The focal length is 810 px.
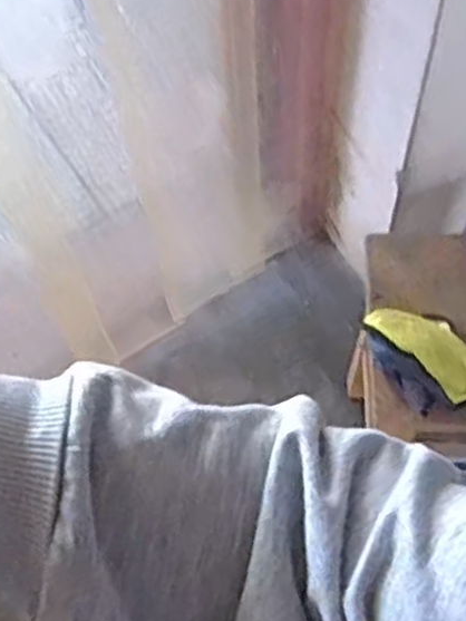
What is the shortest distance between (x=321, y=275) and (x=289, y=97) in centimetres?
36.3

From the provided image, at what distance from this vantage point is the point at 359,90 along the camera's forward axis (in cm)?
118.5

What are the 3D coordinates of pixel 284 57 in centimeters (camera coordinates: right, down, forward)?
(7.5, -35.8, 121.7)

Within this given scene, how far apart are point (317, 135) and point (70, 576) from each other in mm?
1171

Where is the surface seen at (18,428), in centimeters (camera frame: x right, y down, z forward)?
(-6.7, 3.7, 25.1)

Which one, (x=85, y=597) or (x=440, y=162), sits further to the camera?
(x=440, y=162)

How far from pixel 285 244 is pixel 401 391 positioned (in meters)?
0.611

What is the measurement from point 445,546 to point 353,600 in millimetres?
30

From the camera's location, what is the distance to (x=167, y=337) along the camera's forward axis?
4.591ft

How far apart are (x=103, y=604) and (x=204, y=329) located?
1.161 m

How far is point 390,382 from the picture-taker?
0.950m

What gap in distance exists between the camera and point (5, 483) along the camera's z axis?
0.245m

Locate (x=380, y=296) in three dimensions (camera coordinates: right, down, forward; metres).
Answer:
(0.186, -0.017, 1.026)

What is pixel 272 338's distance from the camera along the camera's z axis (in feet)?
4.729

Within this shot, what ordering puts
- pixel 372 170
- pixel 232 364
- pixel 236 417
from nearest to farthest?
pixel 236 417 < pixel 372 170 < pixel 232 364

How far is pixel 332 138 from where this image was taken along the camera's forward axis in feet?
4.351

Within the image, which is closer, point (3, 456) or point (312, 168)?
point (3, 456)

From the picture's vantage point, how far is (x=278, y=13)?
1.143m

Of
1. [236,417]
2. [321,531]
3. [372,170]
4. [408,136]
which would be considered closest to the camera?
[321,531]

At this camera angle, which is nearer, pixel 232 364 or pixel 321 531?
pixel 321 531

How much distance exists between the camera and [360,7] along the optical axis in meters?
1.087

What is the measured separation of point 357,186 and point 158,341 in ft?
1.369

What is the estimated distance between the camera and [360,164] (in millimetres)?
1281
